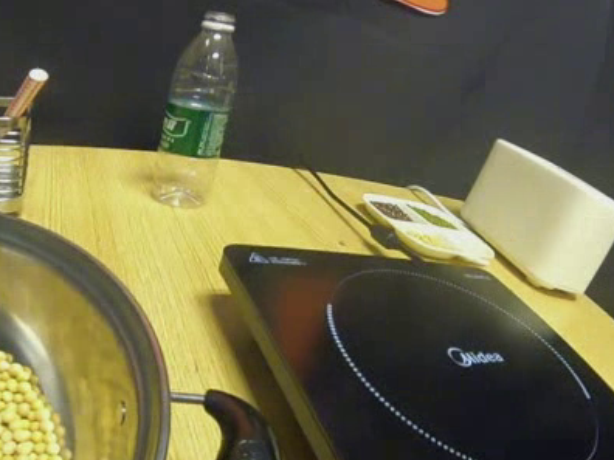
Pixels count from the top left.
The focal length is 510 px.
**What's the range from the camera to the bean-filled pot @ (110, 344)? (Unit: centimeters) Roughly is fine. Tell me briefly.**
About 18cm from the camera.

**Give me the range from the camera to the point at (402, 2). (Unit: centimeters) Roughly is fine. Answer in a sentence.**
It's about 75cm away.

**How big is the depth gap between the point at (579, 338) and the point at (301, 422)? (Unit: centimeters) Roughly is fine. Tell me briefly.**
Roughly 31cm.

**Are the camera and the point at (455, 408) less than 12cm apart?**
no

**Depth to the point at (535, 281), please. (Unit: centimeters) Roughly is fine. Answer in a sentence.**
It's roughly 62cm from the lens.

